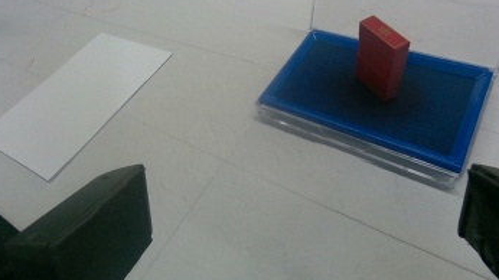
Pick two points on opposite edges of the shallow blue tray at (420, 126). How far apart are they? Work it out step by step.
Actual span: about 13.2 cm
Endpoints: (285, 64), (475, 127)
Span in the image = sqrt((475 - 285)^2 + (127 - 64)^2) = 200 px
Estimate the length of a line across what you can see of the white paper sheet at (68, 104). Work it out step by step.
Actual span: about 14.6 cm
Endpoints: (15, 158), (131, 42)
Span in the image = sqrt((131 - 15)^2 + (158 - 42)^2) = 164 px
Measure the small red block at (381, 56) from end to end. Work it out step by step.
Actual span: about 4.3 cm
Endpoints: (378, 95), (385, 25)
Span in the image = sqrt((385 - 378)^2 + (95 - 25)^2) = 70 px
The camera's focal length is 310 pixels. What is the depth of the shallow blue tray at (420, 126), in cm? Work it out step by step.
Distance = focal length * actual span / span in the image = 310 * 13.2 / 200 = 20.5 cm
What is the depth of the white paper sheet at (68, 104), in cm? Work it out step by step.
Distance = focal length * actual span / span in the image = 310 * 14.6 / 164 = 27.6 cm
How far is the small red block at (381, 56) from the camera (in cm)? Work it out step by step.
Distance = focal length * actual span / span in the image = 310 * 4.3 / 70 = 19.0 cm
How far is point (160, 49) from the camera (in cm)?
29.9
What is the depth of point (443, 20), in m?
0.259
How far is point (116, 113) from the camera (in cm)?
26.1
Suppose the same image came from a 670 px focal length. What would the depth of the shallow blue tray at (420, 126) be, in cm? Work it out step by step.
Distance = focal length * actual span / span in the image = 670 * 13.2 / 200 = 44.2 cm
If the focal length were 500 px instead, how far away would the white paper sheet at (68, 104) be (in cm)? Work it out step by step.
Distance = focal length * actual span / span in the image = 500 * 14.6 / 164 = 44.5 cm
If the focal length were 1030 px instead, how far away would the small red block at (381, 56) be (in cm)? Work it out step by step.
Distance = focal length * actual span / span in the image = 1030 * 4.3 / 70 = 63.3 cm
